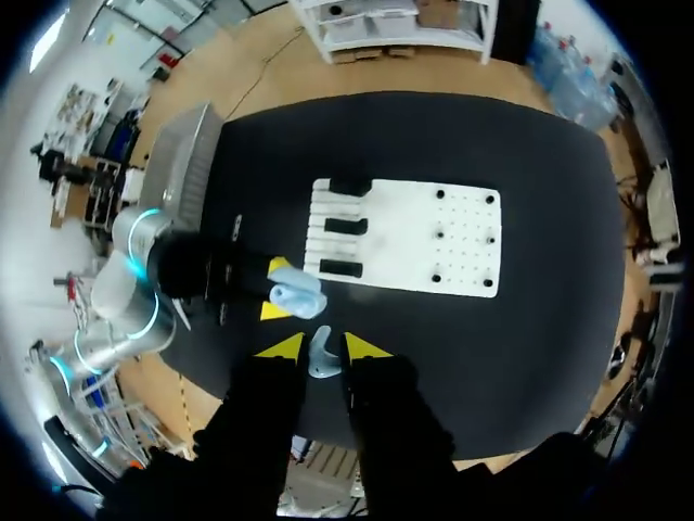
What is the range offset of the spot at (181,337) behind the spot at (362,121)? 3.9 inches
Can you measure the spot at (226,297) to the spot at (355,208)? 8.6 inches
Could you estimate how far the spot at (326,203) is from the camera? 13.9 inches
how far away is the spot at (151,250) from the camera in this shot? 7.4 inches
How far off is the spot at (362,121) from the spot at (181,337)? 24.3 inches
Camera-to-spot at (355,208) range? 13.3 inches
